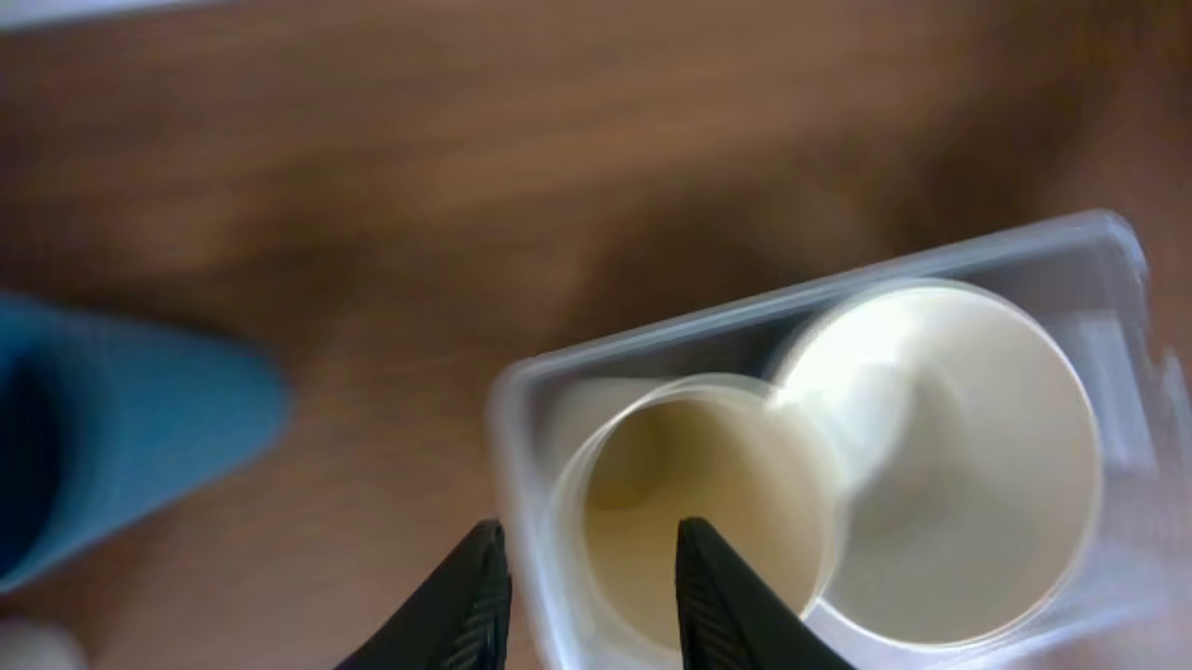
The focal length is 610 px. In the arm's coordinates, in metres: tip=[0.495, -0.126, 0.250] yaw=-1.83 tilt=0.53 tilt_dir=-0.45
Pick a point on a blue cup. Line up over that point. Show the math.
Blue cup: at (142, 406)
Going straight down, the gripper lands at: (546, 421)
Gap right in the image ≈ -0.146 m
Gap up in the image ≈ 0.014 m
Image right, in the arm's axes = (cos(yaw), sin(yaw)) = (cos(-1.83), sin(-1.83)) = (-0.256, -0.967)
Image up, in the arm's axes = (-sin(yaw), cos(yaw)) = (0.967, -0.256)
Move = gap right * image right + gap up * image up = -0.146 * (-0.256, -0.967) + 0.014 * (0.967, -0.256) = (0.051, 0.138) m
Goal = tip + move = (0.495, -0.126) + (0.051, 0.138) = (0.546, 0.012) m
Distance to move = sqrt(0.051^2 + 0.138^2) = 0.147 m
Already lined up (within 0.02 m)? 0.147 >= 0.02, so no
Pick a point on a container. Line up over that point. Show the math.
Container: at (1062, 267)
Going straight down, the gripper lands at: (546, 421)
Gap right in the image ≈ 0.260 m
Gap up in the image ≈ 0.085 m
Image right, in the arm's axes = (cos(yaw), sin(yaw)) = (cos(-1.83), sin(-1.83)) = (-0.256, -0.967)
Image up, in the arm's axes = (-sin(yaw), cos(yaw)) = (0.967, -0.256)
Move = gap right * image right + gap up * image up = 0.260 * (-0.256, -0.967) + 0.085 * (0.967, -0.256) = (0.016, -0.273) m
Goal = tip + move = (0.495, -0.126) + (0.016, -0.273) = (0.511, -0.399) m
Distance to move = sqrt(0.016^2 + (-0.273)^2) = 0.273 m
Already lined up (within 0.02 m)? 0.273 >= 0.02, so no
